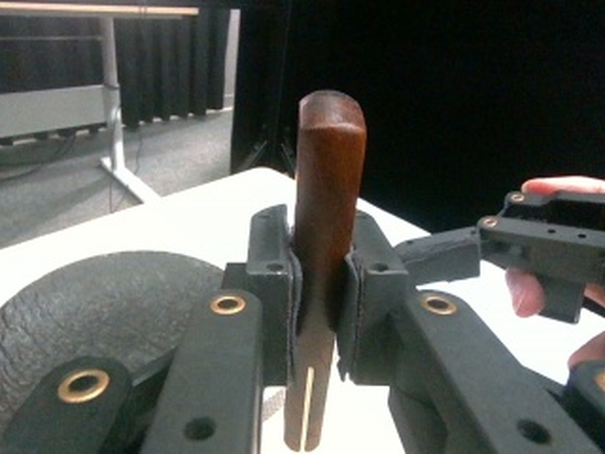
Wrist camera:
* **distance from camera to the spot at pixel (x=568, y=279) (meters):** 0.172
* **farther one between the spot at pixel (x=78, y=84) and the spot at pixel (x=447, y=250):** spot at pixel (x=78, y=84)
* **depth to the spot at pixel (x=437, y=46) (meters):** 1.018
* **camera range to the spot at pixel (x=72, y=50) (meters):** 1.749
